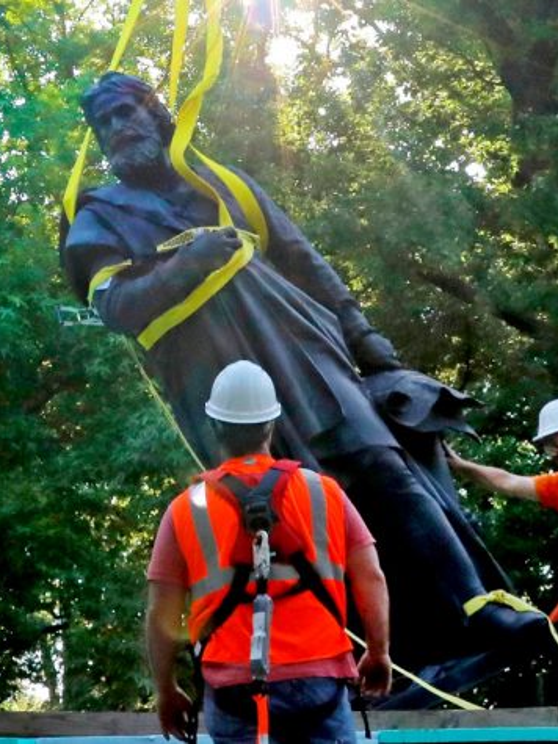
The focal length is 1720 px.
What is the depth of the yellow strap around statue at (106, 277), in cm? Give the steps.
Edge pixels: (86, 301), (130, 260)
True size: about 23.2 cm
Size in the image = sqrt((130 - 86)^2 + (301 - 260)^2) = 60 px
Distance = focal length * true size / size in the image = 1720 * 23.2 / 60 = 665.1 cm
